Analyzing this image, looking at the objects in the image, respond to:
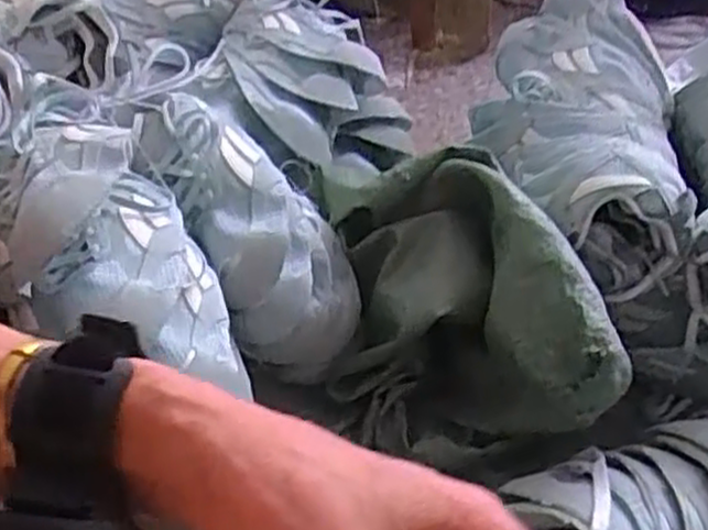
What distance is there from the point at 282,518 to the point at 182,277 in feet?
1.395

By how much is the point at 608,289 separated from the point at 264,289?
1.076 ft

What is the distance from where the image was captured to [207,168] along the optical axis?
2.498 feet

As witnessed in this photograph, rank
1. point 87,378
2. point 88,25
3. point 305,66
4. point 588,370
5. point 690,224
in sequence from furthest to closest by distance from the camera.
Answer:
1. point 305,66
2. point 88,25
3. point 690,224
4. point 588,370
5. point 87,378

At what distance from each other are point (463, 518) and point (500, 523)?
0.012 meters

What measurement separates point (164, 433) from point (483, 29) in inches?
53.24

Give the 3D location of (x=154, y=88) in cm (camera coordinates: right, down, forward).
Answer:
(-20.5, -18.2, 87.9)

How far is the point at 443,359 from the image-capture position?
0.857m

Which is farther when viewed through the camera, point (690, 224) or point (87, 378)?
point (690, 224)

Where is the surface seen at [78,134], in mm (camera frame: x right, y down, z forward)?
(-217, -103, 671)

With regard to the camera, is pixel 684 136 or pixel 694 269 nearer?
pixel 694 269

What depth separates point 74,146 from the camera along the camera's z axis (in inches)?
25.77

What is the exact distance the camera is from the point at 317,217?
86.0cm

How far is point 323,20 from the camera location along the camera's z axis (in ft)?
3.764

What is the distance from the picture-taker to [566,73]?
931 mm

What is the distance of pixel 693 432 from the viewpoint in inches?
30.54

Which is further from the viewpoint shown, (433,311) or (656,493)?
(433,311)

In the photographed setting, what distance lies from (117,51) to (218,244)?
261 mm

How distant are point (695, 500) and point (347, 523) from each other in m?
0.592

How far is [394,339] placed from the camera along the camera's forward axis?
32.43 inches

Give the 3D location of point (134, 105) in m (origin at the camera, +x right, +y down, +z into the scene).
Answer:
(-0.212, -0.155, 0.824)

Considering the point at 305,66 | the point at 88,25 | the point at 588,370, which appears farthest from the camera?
the point at 305,66

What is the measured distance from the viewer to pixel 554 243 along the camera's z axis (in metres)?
0.742
